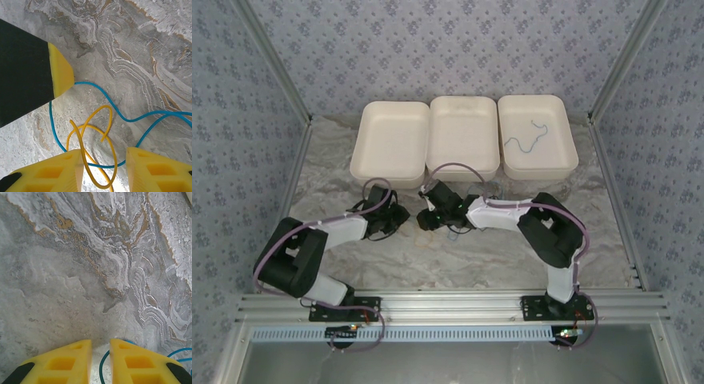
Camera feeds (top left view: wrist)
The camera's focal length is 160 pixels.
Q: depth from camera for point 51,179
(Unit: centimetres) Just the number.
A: 6.1
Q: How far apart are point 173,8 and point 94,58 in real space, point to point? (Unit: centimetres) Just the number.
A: 7.2
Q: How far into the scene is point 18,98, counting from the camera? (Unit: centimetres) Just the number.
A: 8.2
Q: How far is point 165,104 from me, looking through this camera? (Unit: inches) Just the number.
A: 4.4
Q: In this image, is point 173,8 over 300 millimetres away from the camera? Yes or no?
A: No.
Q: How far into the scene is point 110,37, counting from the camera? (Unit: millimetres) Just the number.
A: 133
